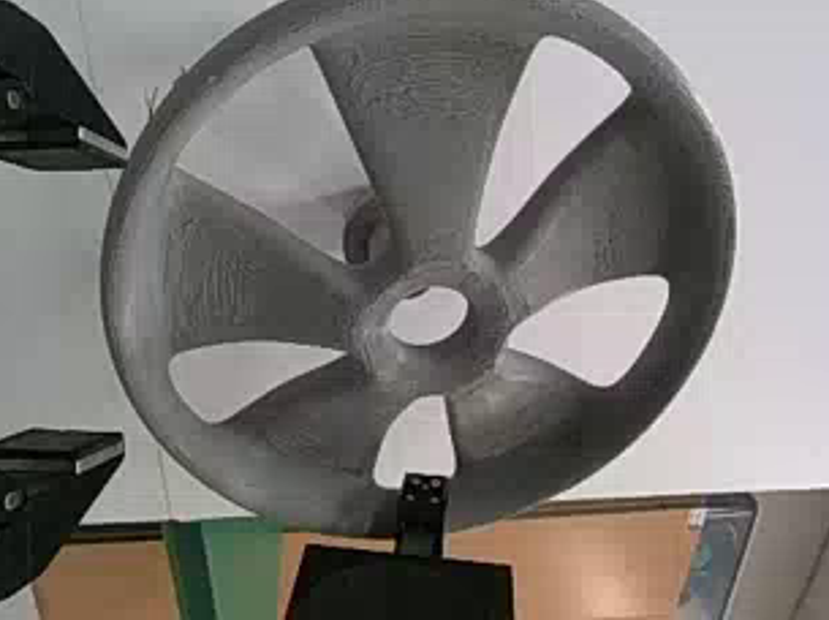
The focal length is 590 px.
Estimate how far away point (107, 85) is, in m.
0.383
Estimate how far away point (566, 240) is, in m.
0.278
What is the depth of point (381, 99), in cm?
22.8
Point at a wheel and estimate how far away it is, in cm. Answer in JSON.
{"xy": [425, 118], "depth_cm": 23.1}
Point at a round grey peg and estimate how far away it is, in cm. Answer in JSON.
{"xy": [362, 229], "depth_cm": 35.4}
